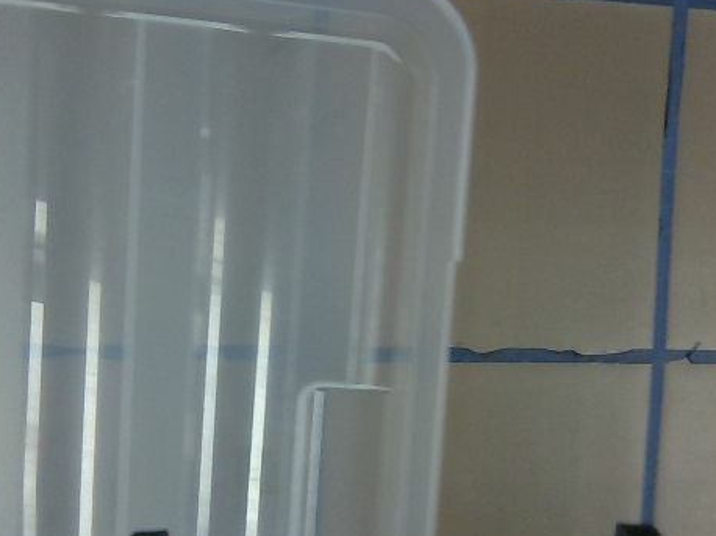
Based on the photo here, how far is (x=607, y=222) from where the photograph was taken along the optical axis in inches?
19.20

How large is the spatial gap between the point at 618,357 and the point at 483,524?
5.77 inches

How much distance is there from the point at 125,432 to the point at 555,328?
0.944 feet

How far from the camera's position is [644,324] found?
0.499 metres

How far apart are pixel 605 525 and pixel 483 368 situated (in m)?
0.147

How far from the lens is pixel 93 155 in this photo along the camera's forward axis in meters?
0.430

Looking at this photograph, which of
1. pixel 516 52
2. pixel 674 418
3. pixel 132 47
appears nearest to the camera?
pixel 132 47

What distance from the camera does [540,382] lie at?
0.490 m

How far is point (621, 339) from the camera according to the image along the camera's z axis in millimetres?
497

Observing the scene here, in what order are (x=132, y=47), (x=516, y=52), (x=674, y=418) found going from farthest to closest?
(x=674, y=418)
(x=516, y=52)
(x=132, y=47)

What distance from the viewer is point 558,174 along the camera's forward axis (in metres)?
0.479

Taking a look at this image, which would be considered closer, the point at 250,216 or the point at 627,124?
the point at 250,216

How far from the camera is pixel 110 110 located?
429 millimetres

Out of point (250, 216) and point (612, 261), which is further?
point (612, 261)

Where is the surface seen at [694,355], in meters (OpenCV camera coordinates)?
(0.234, 0.061, 0.507)

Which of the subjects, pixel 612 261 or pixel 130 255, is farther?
pixel 612 261

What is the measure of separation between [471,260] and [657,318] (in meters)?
0.139

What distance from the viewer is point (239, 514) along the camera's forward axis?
46.4cm

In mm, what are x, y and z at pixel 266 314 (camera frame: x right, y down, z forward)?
(-58, 30, 456)

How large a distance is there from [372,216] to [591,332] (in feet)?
0.559

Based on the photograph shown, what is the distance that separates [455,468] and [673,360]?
0.555 ft

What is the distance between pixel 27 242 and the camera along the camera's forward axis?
1.402 feet

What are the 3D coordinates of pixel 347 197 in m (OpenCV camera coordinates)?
(-0.007, -0.044, 0.458)
